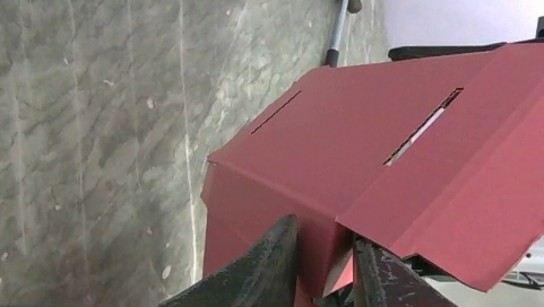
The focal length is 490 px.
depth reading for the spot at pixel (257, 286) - 91 millimetres
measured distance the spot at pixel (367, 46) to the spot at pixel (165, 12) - 369 millimetres
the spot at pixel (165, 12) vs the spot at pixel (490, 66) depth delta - 130 millimetres
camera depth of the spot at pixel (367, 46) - 604 millimetres
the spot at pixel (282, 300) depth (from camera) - 109 millimetres
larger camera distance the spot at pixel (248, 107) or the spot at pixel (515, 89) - the spot at pixel (248, 107)
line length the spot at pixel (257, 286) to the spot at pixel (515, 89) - 97 millimetres
